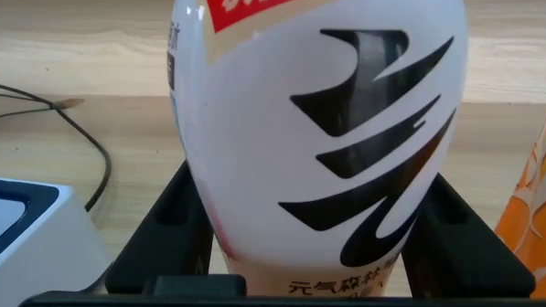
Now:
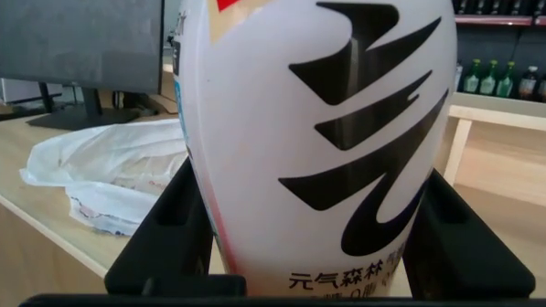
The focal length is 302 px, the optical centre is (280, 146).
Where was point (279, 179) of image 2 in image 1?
moved
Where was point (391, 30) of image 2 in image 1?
moved
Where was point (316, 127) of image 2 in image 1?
moved
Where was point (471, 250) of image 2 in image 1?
on the gripper
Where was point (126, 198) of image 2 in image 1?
out of view
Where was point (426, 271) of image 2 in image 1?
on the gripper
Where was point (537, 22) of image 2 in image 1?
out of view
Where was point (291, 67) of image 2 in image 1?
moved
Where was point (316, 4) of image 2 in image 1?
moved
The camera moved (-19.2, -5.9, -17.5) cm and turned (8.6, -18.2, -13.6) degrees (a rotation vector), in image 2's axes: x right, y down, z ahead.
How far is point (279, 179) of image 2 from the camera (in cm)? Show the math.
In image 1: it moved, so can't triangulate
Estimated depth ≈ 6.3 cm
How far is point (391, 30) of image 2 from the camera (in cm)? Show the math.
In image 1: it moved, so can't triangulate
Estimated depth ≈ 5.5 cm
